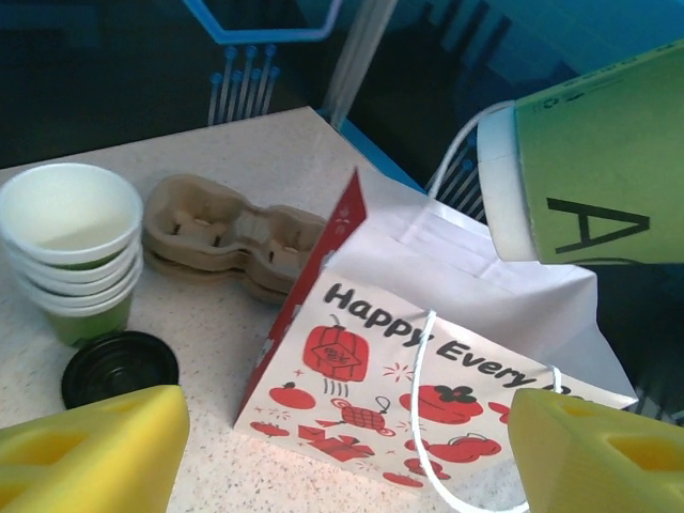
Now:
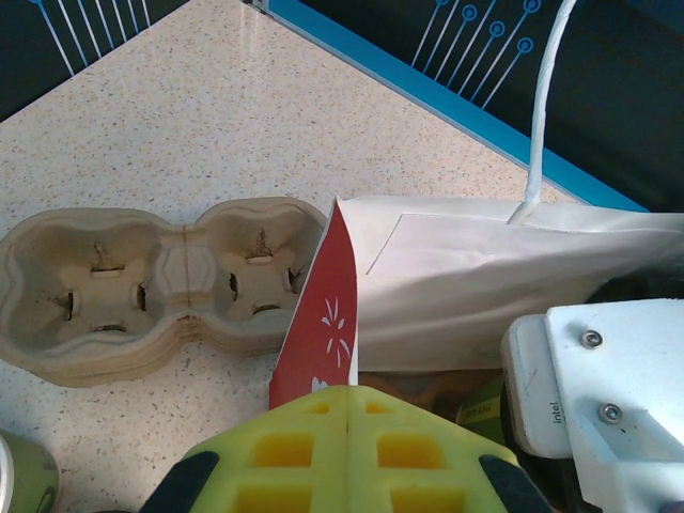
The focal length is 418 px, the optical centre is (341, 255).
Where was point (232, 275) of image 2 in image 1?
[272, 252]
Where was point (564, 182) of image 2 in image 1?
hidden
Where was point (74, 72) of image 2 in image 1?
[212, 124]
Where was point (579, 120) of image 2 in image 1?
hidden
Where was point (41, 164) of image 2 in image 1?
[174, 164]
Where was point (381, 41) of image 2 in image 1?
[407, 169]
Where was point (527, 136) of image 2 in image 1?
hidden
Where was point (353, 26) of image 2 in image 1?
[392, 155]
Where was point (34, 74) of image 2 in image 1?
[191, 118]
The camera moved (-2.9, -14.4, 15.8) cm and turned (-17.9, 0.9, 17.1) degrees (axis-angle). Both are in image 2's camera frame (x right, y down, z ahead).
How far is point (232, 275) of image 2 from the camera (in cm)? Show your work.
Match in image 1: (272, 252)
Lens distortion: small
Without the rotation = (272, 252) rotated by (17.9, -0.9, -17.1) degrees = (244, 142)
Parallax in y = 142 - 275 = -133 px
Pixels from centre = 142 - 255 = -113 px
Depth = (focal length * move down - pixels from centre * move ahead) / parallax = (418 * (-14.4) - (-113) * 15.8) / (-133) = (-6019.2 - (-1785.4)) / (-133) = -4233.8 / (-133) = 31.8 cm
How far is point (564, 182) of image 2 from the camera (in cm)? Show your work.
Match in image 1: hidden, so can't triangulate
Estimated depth ≈ 52.1 cm
